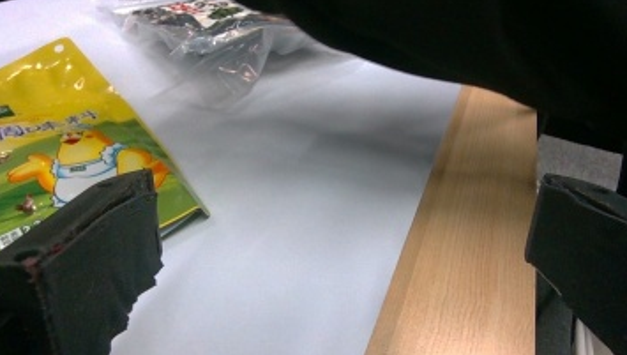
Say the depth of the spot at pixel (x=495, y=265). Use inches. 8.8
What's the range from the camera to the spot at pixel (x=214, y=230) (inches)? 7.8
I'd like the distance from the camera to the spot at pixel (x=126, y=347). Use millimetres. 150
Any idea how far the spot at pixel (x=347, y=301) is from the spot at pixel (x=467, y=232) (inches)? 4.2
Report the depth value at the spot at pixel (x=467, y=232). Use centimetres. 24.1
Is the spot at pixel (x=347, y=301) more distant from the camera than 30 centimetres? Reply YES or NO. NO.
